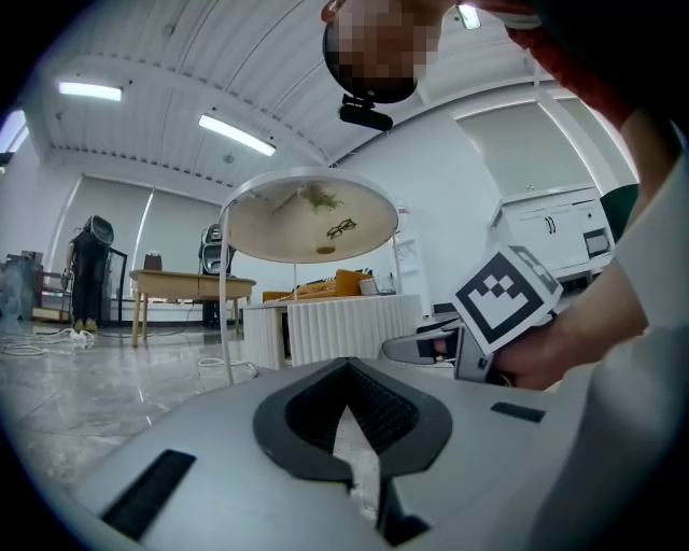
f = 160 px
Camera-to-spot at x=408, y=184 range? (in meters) 1.88
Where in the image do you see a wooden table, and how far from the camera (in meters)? x=194, y=283, 0.85 metres
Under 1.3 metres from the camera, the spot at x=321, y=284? no
